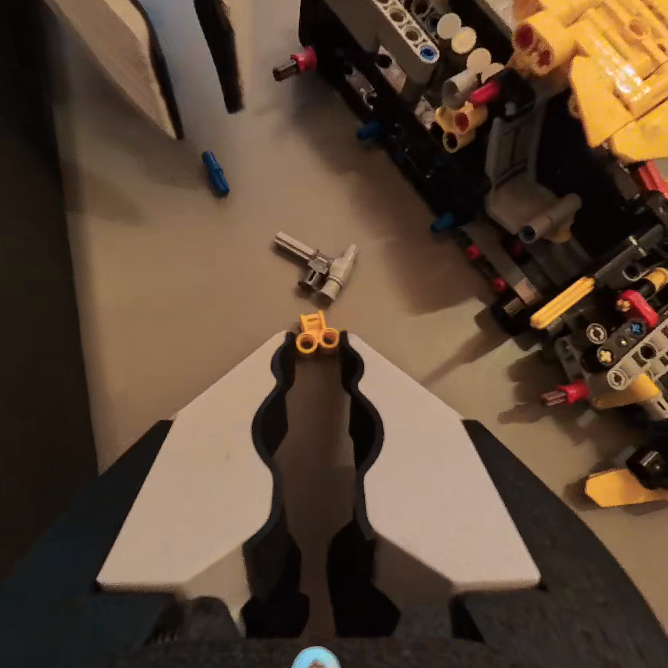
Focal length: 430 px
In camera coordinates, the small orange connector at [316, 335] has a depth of 150 millimeters.
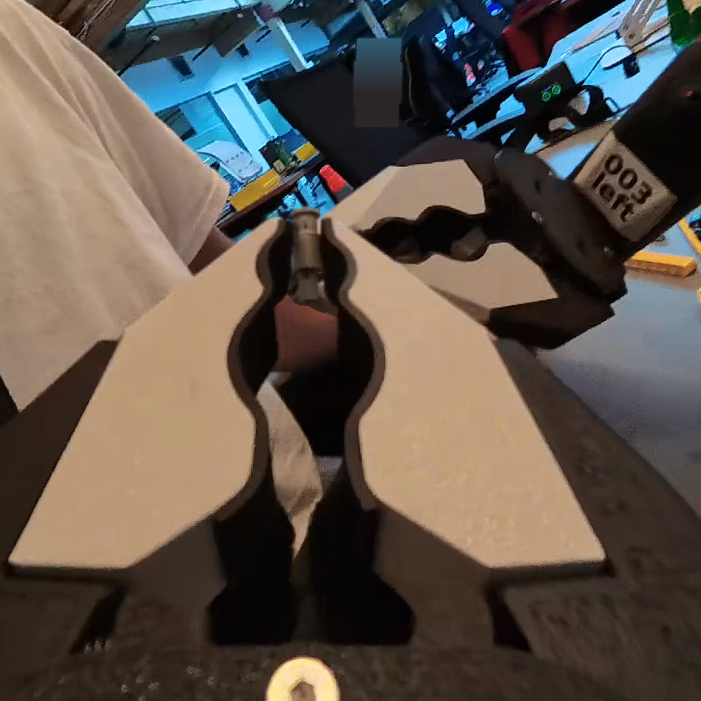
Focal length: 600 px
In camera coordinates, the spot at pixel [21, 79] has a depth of 321 millimeters.
